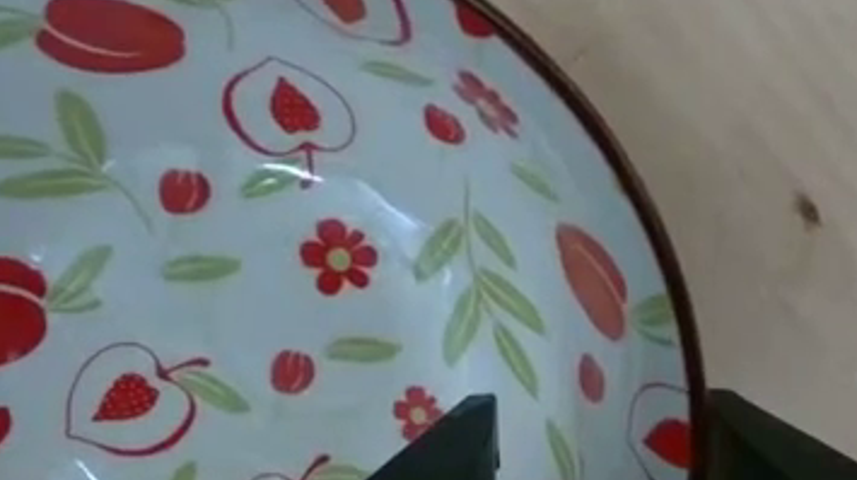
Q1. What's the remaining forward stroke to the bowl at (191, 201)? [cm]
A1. Looks like 3.4 cm.

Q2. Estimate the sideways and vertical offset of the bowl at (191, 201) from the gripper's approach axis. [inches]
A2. The in-plane displacement from the gripper axis to the bowl at (191, 201) amounts to 2.6 in to the left and 0.9 in up.

